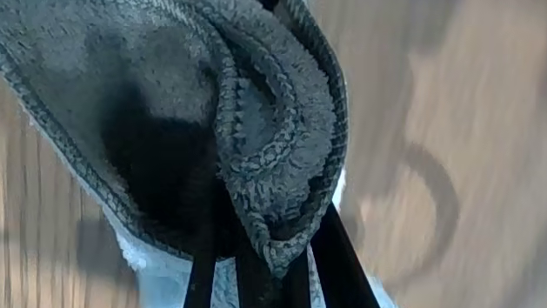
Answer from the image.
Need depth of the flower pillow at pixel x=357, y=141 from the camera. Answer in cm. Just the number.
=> flower pillow not found
The cloth at pixel x=189, y=87 is how far from the camera? Answer in cm. Just the number.
=> 15.1
Report the depth value at point x=164, y=30. Answer in cm. Just the number.
=> 14.9
how about point x=483, y=261, is it farther than 50 centimetres from the camera
Yes or no?
=> no
